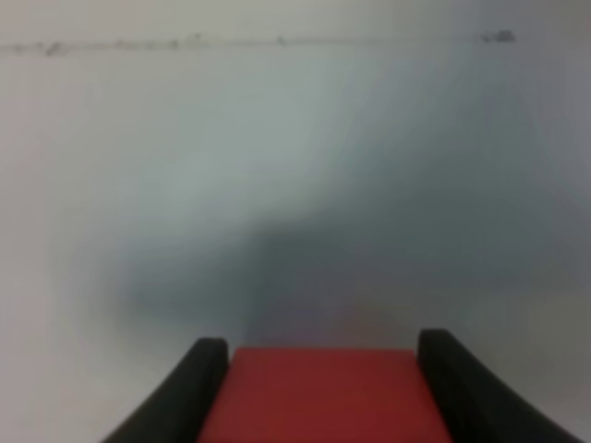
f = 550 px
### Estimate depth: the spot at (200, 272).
6.2 in

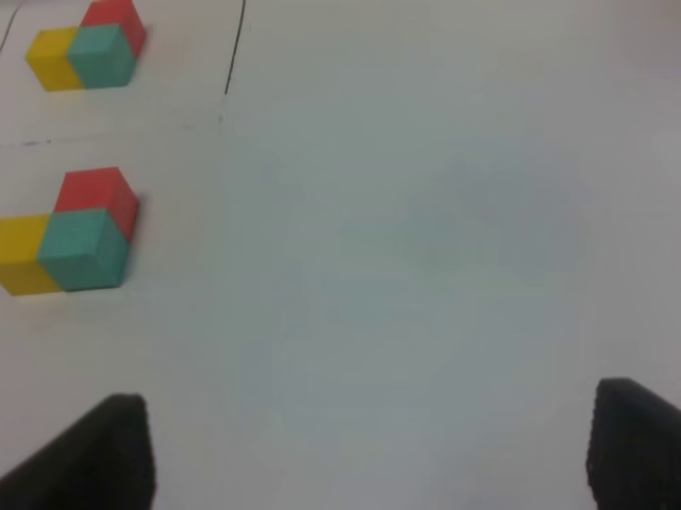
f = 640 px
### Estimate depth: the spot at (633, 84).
20.0 in

